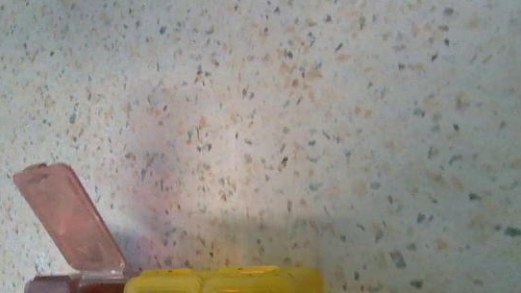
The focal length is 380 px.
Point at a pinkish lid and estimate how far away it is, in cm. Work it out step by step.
Position in the image: (52, 189)
Endpoints: (36, 165), (107, 271)
Apparent size = √((107 − 36)² + (271 − 165)²) = 128 px
True size ≈ 3.9 cm
Depth = focal length × true size / apparent size = 380 × 3.9 / 128 = 11.6 cm
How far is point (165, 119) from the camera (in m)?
0.145
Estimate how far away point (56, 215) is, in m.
0.113
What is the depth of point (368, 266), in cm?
10.5
